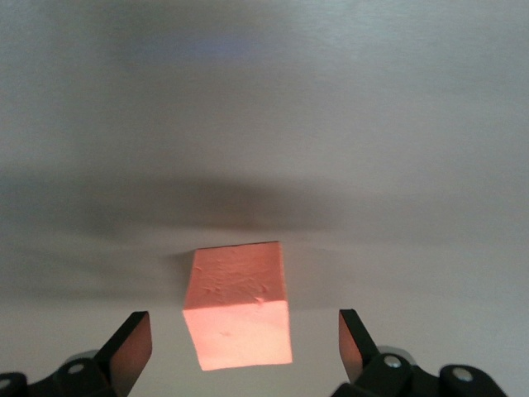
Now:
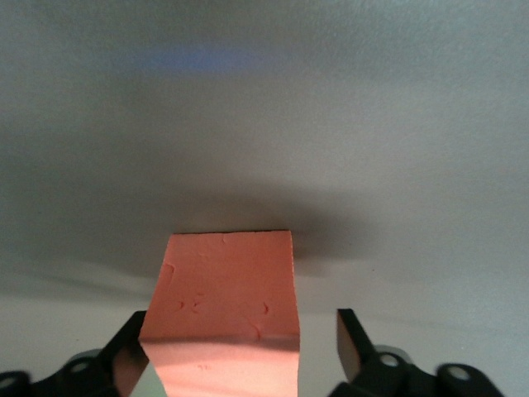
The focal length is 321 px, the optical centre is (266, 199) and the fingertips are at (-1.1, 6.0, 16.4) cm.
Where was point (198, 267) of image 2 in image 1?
[217, 268]
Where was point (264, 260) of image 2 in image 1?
[262, 260]
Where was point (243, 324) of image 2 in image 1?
[249, 299]
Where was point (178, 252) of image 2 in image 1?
[202, 260]
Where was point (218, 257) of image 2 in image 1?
[230, 261]
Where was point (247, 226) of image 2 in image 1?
[247, 238]
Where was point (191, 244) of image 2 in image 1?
[211, 254]
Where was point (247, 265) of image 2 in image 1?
[250, 263]
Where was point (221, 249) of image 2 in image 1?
[232, 256]
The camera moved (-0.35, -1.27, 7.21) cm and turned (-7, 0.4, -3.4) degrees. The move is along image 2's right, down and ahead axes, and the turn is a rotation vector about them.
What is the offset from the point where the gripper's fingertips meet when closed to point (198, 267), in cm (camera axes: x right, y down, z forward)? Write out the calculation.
In image 1: (217, 268)
Lens distortion: small
Without the rotation = (217, 268) rotated by (7, -0.4, 3.4) degrees = (213, 225)
Disparity in y = 225 - 267 = -42 px
Pixels from centre = 225 - 199 = 26 px
Depth = (focal length × move down - pixels from centre × move ahead) / disparity = (321 × (-1.27) - 26 × 7.21) / (-42) = (-407.67 - 187.46) / (-42) = -595.13 / (-42) = 14.2 cm
Right of the camera = (x - centre x) × depth / focal length = (198 - 266) × 14.2 / 321 = -3.0 cm
Down from the camera = (y - centre y) × depth / focal length = (267 - 199) × 14.2 / 321 = 3.0 cm
From the fingertips = (right, down, depth) - fingertips = (-3.0, 3.0, 14.2) - (-1.1, 6.0, 16.4) = (-1.9, -3.0, -2.2) cm
If I closed now, would that point be between the fingertips? no
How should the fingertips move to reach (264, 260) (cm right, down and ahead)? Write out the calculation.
In image 1: (262, 260)
Lens distortion: small
Without the rotation = (262, 260) rotated by (7, -0.4, 3.4) degrees = (257, 220)
Disparity in y = 220 - 260 = -40 px
Pixels from centre = 220 - 199 = 21 px
Depth = (focal length × move down - pixels from centre × move ahead) / disparity = (321 × (-1.27) - 21 × 7.21) / (-40) = (-407.67 - 151.41) / (-40) = -559.08 / (-40) = 14.0 cm
Right of the camera = (x - centre x) × depth / focal length = (264 - 266) × 14.0 / 321 = -0.1 cm
Down from the camera = (y - centre y) × depth / focal length = (260 - 199) × 14.0 / 321 = 2.7 cm
From the fingertips = (right, down, depth) - fingertips = (-0.1, 2.7, 14.0) - (-1.1, 6.0, 16.4) = (1.0, -3.3, -2.4) cm
If I closed now, would that point be between the fingertips? no
